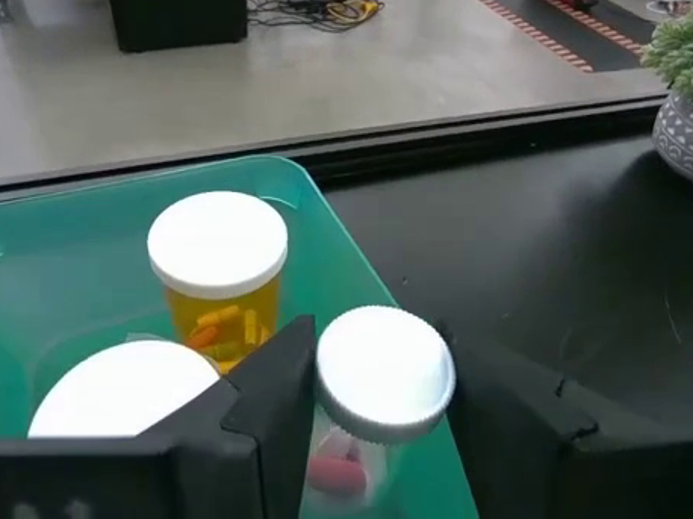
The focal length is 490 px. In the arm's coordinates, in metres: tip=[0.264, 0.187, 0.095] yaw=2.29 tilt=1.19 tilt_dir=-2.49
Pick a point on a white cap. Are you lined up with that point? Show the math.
White cap: pixel (385, 371)
Where the gripper would land if lowered straight down: (379, 336)
Offset right in the image ≈ -0.003 m
Offset up in the image ≈ -0.017 m
Image right, in the arm's axes = (cos(yaw), sin(yaw)) = (cos(2.29), sin(2.29)) = (-0.659, 0.752)
Image up, in the arm's axes = (-sin(yaw), cos(yaw)) = (-0.752, -0.659)
Move = offset right × image right + offset up × image up = -0.003 × (-0.659, 0.752) + (-0.017) × (-0.752, -0.659) = (0.015, 0.009) m
Goal = tip + move = (0.264, 0.187) + (0.015, 0.009) = (0.279, 0.196) m
Length of the move = √(0.015² + 0.009²) = 0.017 m
Lined up (within 0.02 m)? 0.017 < 0.02, so yes
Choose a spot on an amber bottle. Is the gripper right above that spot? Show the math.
Amber bottle: pixel (218, 274)
Where the gripper would land if lowered straight down: (379, 336)
Offset right in the image ≈ -0.041 m
Offset up in the image ≈ 0.038 m
Image right, in the arm's axes = (cos(yaw), sin(yaw)) = (cos(2.29), sin(2.29)) = (-0.659, 0.752)
Image up, in the arm's axes = (-sin(yaw), cos(yaw)) = (-0.752, -0.659)
Move = offset right × image right + offset up × image up = -0.041 × (-0.659, 0.752) + 0.038 × (-0.752, -0.659) = (-0.002, -0.056) m
Goal = tip + move = (0.264, 0.187) + (-0.002, -0.056) = (0.262, 0.131) m
Length of the move = √((-0.002)² + (-0.056)²) = 0.056 m
Lined up (within 0.02 m)? 0.056 ≥ 0.02, so no
